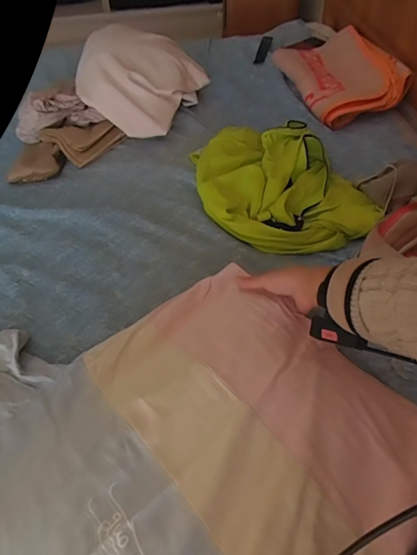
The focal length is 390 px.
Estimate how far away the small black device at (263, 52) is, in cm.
123.9
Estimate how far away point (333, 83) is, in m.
0.989
